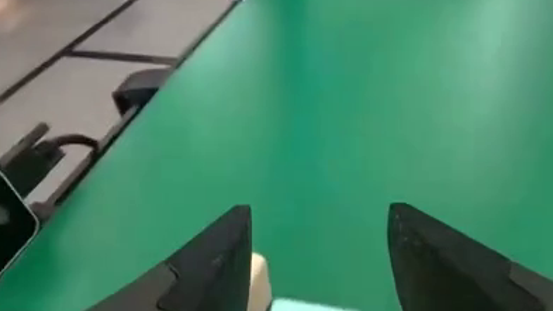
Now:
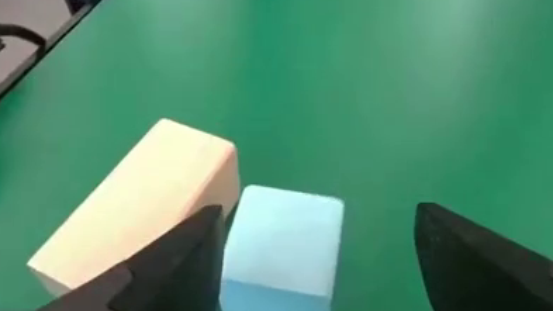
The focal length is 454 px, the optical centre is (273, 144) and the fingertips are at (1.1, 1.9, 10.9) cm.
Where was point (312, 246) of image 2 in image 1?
out of view
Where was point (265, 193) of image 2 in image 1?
[291, 307]
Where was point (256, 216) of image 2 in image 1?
out of view
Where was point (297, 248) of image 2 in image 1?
out of view
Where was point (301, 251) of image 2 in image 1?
out of view
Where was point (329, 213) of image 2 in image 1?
out of view
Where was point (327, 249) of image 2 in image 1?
out of view
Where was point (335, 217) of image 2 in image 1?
out of view
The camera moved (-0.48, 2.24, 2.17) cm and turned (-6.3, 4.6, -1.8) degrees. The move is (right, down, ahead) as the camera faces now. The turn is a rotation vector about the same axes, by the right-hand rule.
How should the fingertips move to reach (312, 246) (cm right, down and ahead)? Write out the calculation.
Same point in image 1: out of view, so can't triangulate
Depth by eye ≈ 11.8 cm
Right of the camera = (x − centre x) × depth / focal length = (312 − 273) × 11.8 / 454 = 1.0 cm
Down from the camera = (y − centre y) × depth / focal length = (246 − 144) × 11.8 / 454 = 2.7 cm
Offset = (right, down, depth) − fingertips = (1.0, 2.7, 11.8) − (1.1, 1.9, 10.9) = (-0.1, 0.8, 0.9) cm
Would closing now pinch that exact spot? maybe
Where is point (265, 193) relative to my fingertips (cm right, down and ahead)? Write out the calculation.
Same point in image 1: (291, 307)
Lens distortion: small
With the camera's turn undone = (291, 307) rotated by (6.3, -4.6, 1.8) degrees = (250, 253)
Parallax in y = 253 − 193 = 60 px
Pixels from centre = 253 − 144 = 109 px
Depth = (focal length × move down − pixels from centre × move ahead) / parallax = (454 × 2.24 − 109 × 2.17) / 60 = (1016.96 − 236.53) / 60 = 780.43 / 60 = 13.0 cm
Right of the camera = (x − centre x) × depth / focal length = (265 − 273) × 13.0 / 454 = -0.2 cm
Down from the camera = (y − centre y) × depth / focal length = (193 − 144) × 13.0 / 454 = 1.4 cm
Offset = (right, down, depth) − fingertips = (-0.2, 1.4, 13.0) − (1.1, 1.9, 10.9) = (-1.3, -0.5, 2.1) cm
Would closing now pinch that exact spot? no
